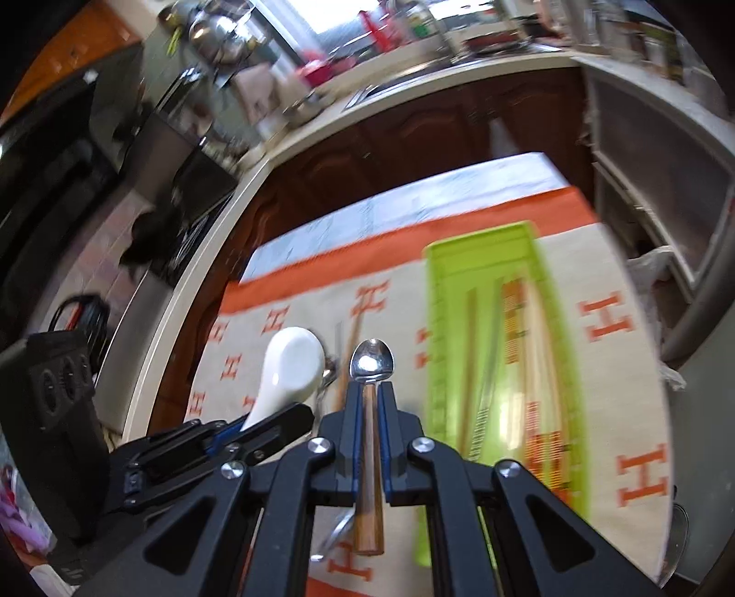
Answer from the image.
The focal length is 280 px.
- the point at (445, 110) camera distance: 24.1 inches
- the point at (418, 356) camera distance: 10.6 inches
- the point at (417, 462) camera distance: 2.9 inches
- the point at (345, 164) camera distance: 31.4 inches
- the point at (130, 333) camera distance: 16.5 inches
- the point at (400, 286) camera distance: 12.9 inches
